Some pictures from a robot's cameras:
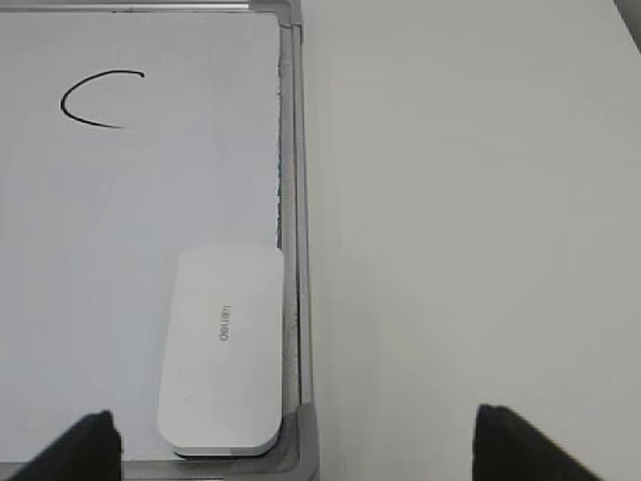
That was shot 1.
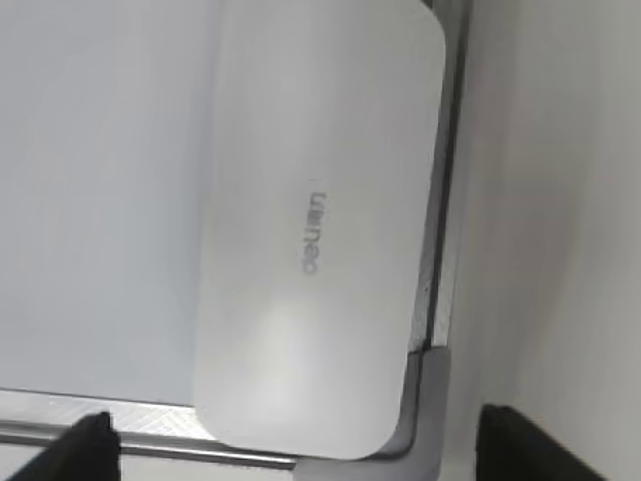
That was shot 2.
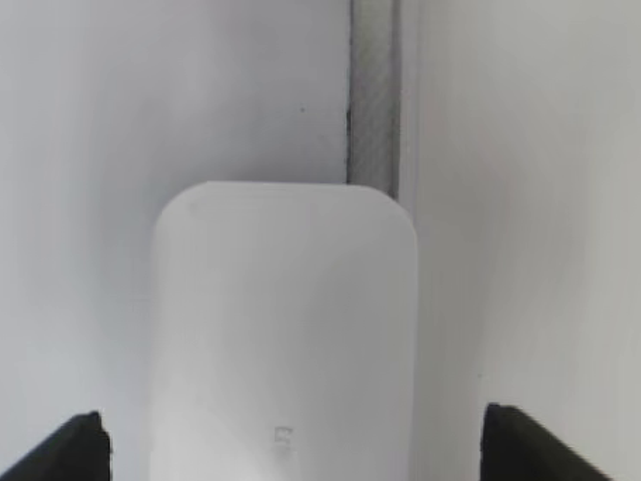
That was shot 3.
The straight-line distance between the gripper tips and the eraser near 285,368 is 4.5 centimeters.
